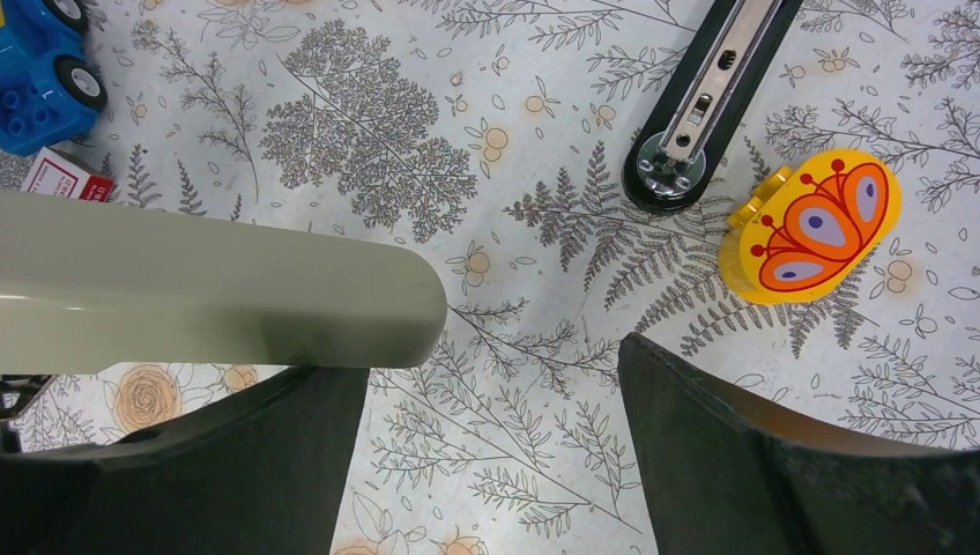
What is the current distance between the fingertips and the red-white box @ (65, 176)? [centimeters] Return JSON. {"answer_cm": 26.3}
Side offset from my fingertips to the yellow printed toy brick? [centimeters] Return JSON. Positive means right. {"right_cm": 11.7}
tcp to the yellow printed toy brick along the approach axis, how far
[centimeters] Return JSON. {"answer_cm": 5.2}
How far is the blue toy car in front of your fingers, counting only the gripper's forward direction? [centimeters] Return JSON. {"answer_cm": 16.2}
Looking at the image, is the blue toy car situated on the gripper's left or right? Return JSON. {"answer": "left"}
